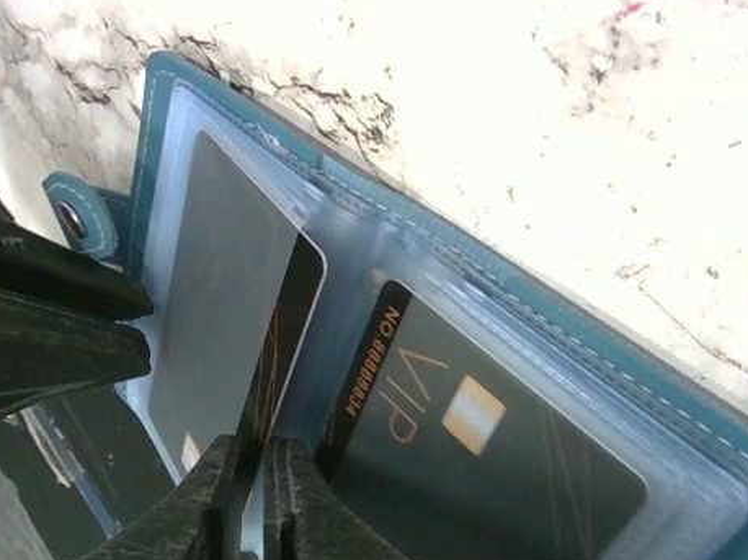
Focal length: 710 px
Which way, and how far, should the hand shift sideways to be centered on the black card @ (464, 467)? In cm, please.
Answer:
right by 3.5
